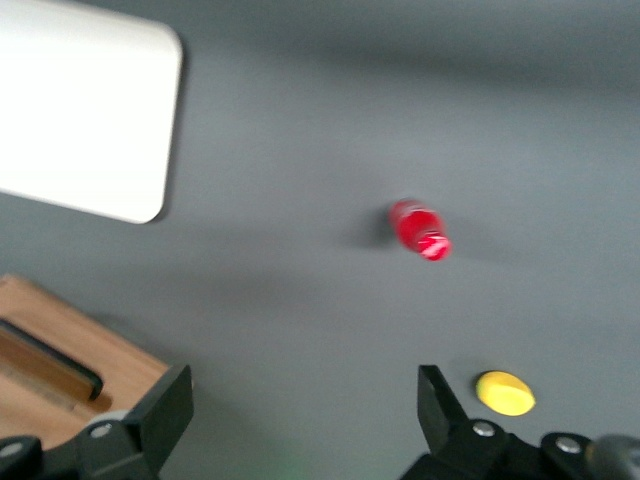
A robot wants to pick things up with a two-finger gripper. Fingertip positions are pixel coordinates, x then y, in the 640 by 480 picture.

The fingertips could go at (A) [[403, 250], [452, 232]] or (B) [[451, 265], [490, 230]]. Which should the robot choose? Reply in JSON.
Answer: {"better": "A", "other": "misses"}

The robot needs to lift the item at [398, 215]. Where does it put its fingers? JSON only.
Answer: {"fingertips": [[406, 254], [446, 220]]}

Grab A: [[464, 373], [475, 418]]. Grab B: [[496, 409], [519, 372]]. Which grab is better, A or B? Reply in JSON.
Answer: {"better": "B", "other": "misses"}

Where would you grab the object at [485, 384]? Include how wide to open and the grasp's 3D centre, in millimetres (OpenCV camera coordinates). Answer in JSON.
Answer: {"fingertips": [[491, 412], [514, 365]], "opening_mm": 90, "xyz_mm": [282, 236, 605]}

